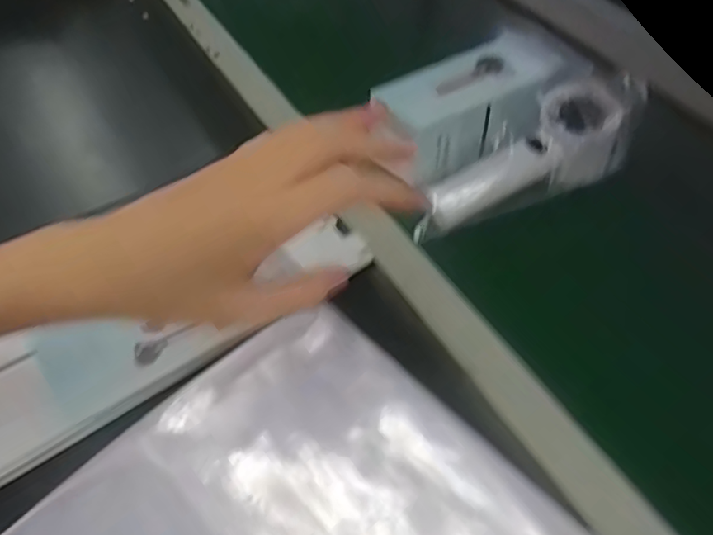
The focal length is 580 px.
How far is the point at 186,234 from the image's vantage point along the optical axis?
0.24 meters

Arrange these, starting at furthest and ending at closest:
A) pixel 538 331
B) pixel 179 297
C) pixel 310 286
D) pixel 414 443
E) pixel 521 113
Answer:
pixel 538 331
pixel 521 113
pixel 414 443
pixel 310 286
pixel 179 297

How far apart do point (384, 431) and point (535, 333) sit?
0.27 m

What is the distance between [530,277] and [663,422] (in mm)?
163

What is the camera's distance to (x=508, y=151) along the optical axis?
0.43 metres

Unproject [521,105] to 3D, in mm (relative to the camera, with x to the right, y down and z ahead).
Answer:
(127, -125, 447)

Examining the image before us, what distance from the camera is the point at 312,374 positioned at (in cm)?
33.9

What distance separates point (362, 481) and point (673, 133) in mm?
421

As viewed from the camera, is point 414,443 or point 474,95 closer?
point 414,443

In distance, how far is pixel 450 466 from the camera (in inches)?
12.03

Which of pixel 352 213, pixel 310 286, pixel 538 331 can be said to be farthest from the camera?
pixel 538 331

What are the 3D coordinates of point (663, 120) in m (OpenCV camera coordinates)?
(0.271, -0.130, 0.511)

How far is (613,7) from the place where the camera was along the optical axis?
76.0 centimetres

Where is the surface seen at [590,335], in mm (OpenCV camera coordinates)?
(214, 62, 528)

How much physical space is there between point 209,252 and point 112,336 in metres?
0.15

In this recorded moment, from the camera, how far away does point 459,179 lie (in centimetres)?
42.3

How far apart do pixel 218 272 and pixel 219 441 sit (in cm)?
10.5

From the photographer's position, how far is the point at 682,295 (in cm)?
50.8

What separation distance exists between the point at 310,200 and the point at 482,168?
0.676 feet

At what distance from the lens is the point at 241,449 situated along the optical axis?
11.86 inches

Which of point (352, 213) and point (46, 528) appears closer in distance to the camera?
point (46, 528)

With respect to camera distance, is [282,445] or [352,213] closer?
[282,445]

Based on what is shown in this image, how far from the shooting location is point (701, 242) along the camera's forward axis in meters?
0.51
